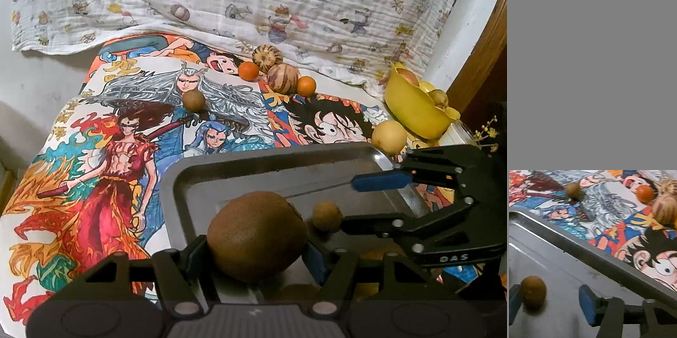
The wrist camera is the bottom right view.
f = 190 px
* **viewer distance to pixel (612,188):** 345 mm
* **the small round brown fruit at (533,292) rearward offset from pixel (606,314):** 86 mm
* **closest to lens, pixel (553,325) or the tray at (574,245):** pixel (553,325)
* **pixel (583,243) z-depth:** 233 mm
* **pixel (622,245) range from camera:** 262 mm
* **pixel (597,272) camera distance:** 223 mm
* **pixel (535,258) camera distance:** 220 mm
